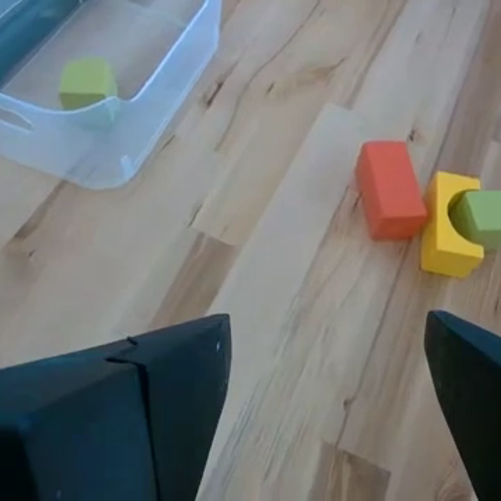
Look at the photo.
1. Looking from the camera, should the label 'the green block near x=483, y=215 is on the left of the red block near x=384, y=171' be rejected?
yes
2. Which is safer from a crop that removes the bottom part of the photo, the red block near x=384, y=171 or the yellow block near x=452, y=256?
the red block
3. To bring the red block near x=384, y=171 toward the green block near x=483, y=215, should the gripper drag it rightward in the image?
yes
